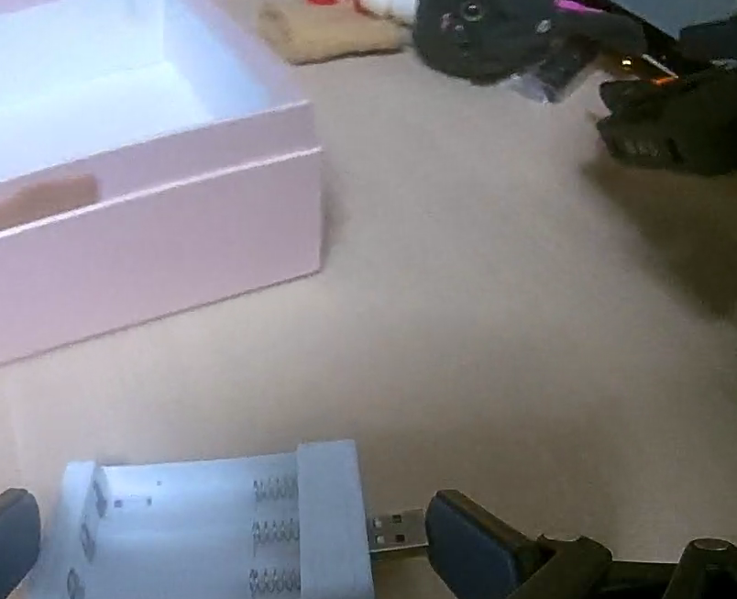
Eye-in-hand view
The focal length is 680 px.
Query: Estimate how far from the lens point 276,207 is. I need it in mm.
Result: 210
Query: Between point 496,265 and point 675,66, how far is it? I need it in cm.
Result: 20.1
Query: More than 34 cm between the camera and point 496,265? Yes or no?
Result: No
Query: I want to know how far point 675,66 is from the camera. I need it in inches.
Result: 13.7
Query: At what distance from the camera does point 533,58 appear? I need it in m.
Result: 0.339
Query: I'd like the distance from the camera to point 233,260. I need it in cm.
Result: 21.7
